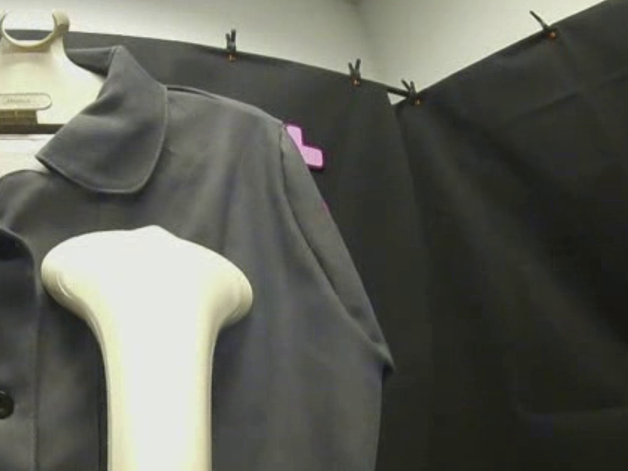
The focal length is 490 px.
| depth to pixel (495, 425) | 1.1m |
| depth of pixel (369, 29) | 2.6m |
| pixel (351, 15) compared to the garment steamer at (155, 403), nearer | the garment steamer at (155, 403) |
| pixel (279, 82) depth (from camera) | 1.4m |
| camera depth of pixel (202, 48) | 1.3m |
